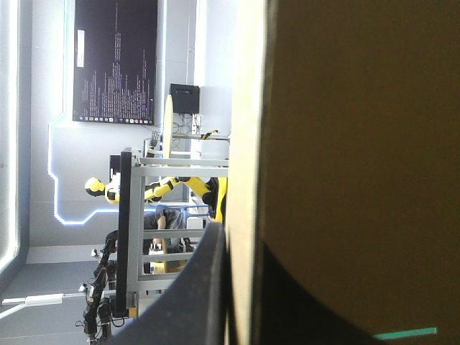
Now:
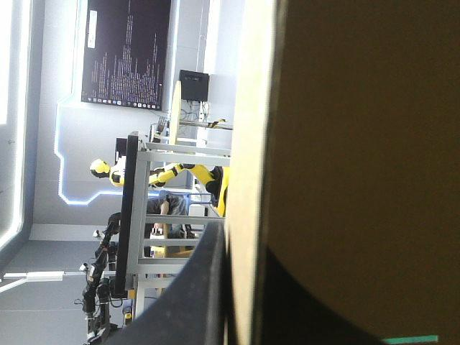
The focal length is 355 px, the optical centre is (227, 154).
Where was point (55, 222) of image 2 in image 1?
[52, 244]
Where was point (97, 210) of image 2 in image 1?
[94, 229]
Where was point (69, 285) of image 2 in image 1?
[69, 307]
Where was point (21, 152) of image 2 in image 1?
[15, 175]
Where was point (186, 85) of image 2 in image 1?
[177, 98]
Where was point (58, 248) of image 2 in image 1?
[56, 270]
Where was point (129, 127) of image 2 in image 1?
[122, 144]
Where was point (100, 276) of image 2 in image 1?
[100, 296]
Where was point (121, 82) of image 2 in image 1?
[112, 99]
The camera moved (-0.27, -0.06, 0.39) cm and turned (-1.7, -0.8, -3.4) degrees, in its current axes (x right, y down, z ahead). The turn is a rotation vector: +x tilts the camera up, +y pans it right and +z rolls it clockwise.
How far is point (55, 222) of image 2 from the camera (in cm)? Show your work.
In image 1: (52, 244)
Lens distortion: small
With the camera's turn undone = (52, 244) rotated by (1.7, 0.8, 3.4) degrees = (55, 222)
Parallax in x = 55 - 55 = 0 px, too small to triangulate
Estimated depth ≈ 453.1 cm
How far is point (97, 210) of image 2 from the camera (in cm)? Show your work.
In image 1: (94, 229)
Lens distortion: small
With the camera's turn undone = (94, 229) rotated by (1.7, 0.8, 3.4) degrees = (96, 210)
Parallax in x = 96 - 97 = -1 px, too small to triangulate
Estimated depth ≈ 458.6 cm
